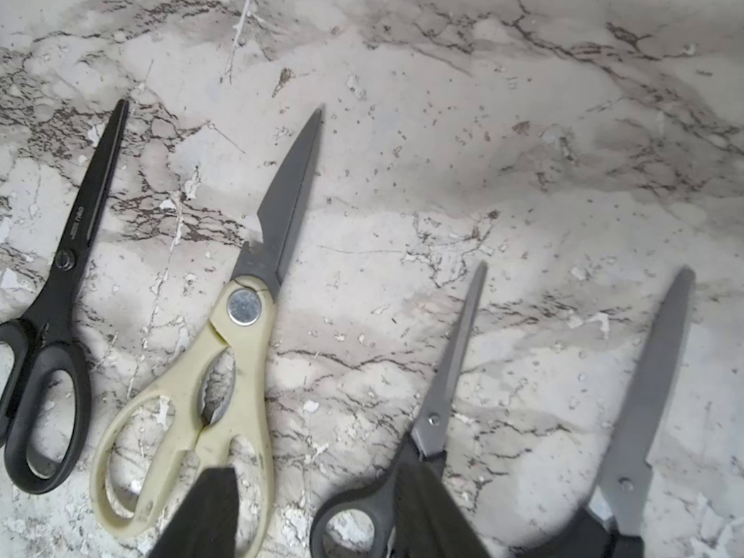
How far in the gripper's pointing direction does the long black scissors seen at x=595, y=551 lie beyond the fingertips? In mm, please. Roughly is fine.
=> About 50 mm
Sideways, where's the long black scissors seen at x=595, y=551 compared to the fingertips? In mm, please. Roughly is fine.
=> 111 mm to the right
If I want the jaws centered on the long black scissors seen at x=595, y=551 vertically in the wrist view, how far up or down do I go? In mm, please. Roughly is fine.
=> 98 mm down
